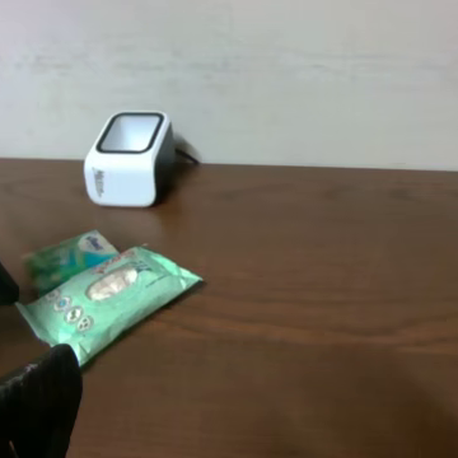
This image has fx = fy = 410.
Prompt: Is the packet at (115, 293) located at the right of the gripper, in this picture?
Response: no

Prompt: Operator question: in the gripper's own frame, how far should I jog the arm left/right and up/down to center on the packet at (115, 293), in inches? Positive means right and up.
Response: [-5.2, -4.4]

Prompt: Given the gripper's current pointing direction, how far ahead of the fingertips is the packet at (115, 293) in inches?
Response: 8.0

